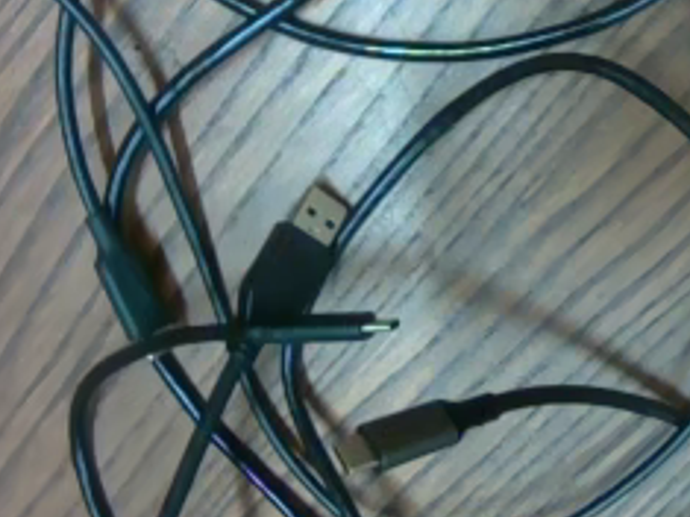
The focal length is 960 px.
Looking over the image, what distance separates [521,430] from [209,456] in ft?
0.298

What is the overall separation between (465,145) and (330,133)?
3.6cm

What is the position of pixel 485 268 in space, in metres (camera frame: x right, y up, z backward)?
(0.039, -0.003, -0.259)

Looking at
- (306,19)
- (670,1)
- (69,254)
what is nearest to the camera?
(670,1)

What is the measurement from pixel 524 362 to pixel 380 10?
0.335ft

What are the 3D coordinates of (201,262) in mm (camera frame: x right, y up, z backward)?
(-37, -1, -274)

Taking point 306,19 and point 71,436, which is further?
point 71,436

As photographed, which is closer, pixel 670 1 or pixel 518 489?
pixel 670 1

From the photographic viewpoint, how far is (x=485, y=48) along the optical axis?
0.797 ft

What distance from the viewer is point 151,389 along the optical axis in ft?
0.950

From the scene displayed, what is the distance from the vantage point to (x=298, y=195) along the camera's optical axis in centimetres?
26.6

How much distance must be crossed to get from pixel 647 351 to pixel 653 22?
0.089 m

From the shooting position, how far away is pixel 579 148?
0.806 ft

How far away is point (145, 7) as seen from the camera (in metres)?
0.264

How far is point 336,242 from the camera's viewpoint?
265 mm

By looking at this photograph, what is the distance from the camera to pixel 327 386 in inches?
10.94

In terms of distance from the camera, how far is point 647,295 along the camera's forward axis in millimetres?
251

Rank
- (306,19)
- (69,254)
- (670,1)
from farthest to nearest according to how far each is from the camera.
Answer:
(69,254)
(306,19)
(670,1)

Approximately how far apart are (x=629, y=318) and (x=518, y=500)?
64 mm

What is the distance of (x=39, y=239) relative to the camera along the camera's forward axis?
286 mm

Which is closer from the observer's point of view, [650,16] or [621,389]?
[650,16]

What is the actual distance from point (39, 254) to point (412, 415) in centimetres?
11.1

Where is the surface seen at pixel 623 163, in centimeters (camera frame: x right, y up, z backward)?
(7.4, 2.5, -24.4)
